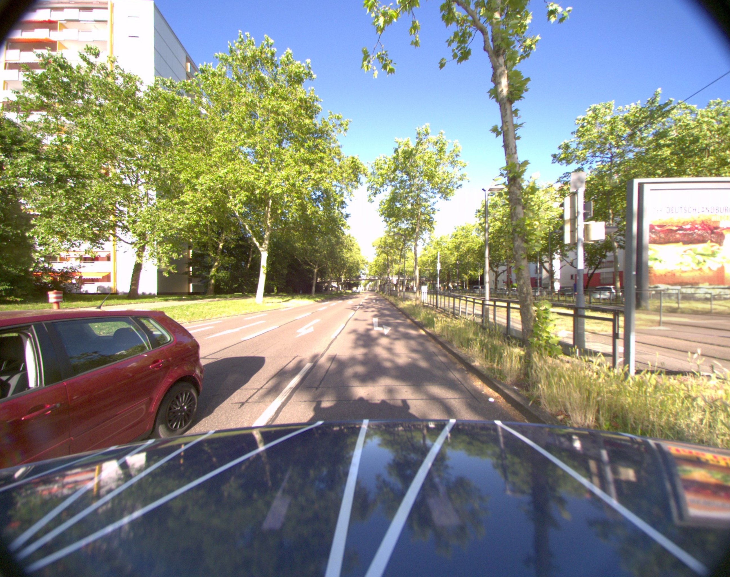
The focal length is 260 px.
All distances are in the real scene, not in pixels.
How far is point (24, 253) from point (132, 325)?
65.2ft

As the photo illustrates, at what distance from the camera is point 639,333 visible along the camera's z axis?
126 inches

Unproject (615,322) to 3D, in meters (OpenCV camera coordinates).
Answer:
(3.37, 0.42, 3.47)

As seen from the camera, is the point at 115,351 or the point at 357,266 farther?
the point at 357,266

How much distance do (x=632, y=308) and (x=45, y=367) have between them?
230 inches

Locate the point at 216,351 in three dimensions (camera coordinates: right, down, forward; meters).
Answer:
(-4.36, 1.76, 7.46)

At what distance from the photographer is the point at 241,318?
629 inches

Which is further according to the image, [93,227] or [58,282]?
[58,282]

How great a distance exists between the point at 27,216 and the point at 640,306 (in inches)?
1003

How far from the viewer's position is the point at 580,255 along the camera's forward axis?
216 inches

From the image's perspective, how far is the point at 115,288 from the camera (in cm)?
3412

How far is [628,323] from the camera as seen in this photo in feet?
10.8

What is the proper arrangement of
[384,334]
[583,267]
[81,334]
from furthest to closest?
[384,334]
[583,267]
[81,334]

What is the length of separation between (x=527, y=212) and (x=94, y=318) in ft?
54.8

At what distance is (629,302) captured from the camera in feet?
10.7

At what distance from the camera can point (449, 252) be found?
5049 centimetres

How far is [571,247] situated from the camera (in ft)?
18.8

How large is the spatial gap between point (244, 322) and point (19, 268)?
12.3 metres

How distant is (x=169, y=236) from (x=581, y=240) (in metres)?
20.0

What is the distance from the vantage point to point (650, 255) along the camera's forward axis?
314 centimetres

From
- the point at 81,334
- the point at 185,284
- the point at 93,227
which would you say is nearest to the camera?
the point at 81,334

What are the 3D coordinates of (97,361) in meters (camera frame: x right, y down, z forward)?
(-2.51, 0.66, 2.39)

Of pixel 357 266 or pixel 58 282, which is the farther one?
pixel 357 266
